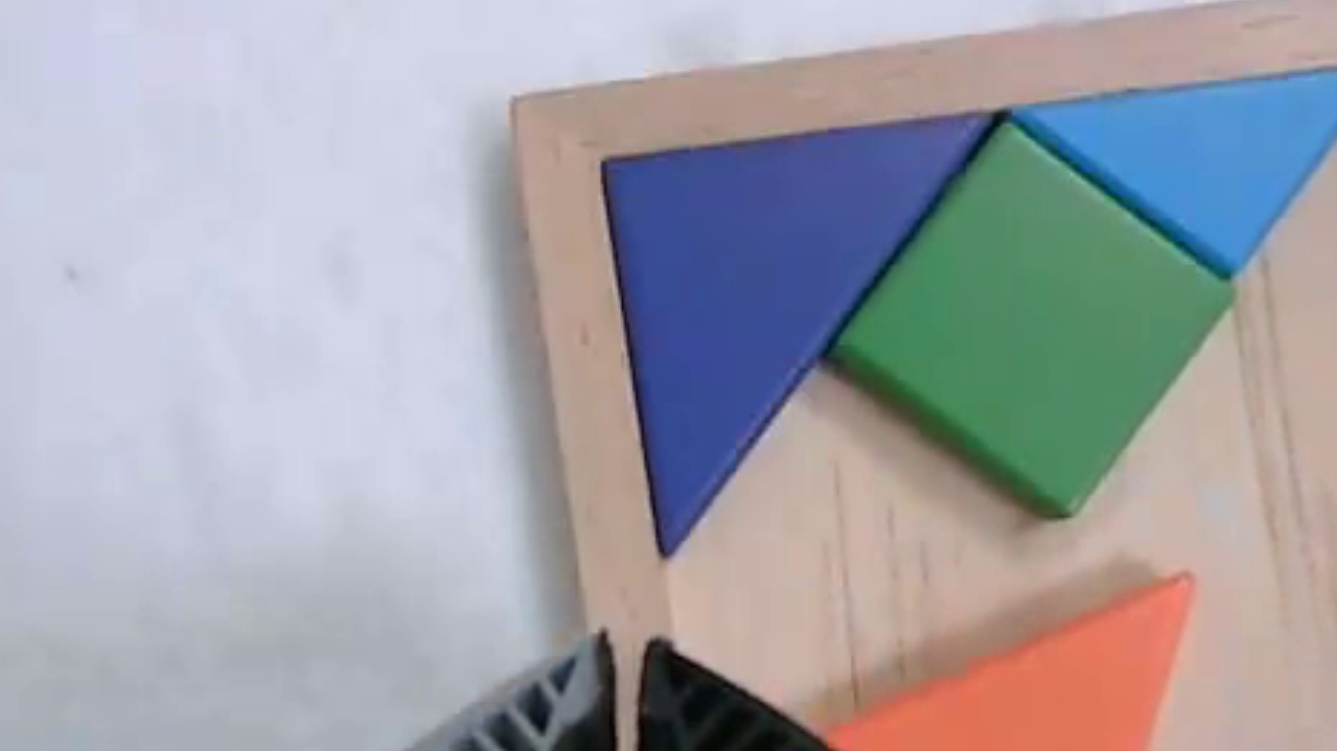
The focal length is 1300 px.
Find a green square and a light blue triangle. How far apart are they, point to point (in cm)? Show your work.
Green square: pixel (1036, 320), depth ≈ 15.4 cm
Light blue triangle: pixel (1200, 148), depth ≈ 15.8 cm
Difference across the image ≈ 2.9 cm
Depth difference = 15.8 - 15.4 = 0.4 cm
Straight-line distance = √(difference across the image² + depth difference²) = √(2.9² + 0.4²) = 2.9 cm
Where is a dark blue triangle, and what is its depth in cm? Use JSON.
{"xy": [734, 289], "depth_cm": 15.4}
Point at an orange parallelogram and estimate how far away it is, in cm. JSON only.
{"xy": [1022, 740], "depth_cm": 15.3}
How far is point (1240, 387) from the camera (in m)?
0.16
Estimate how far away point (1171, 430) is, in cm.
16.2
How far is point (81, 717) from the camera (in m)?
0.16
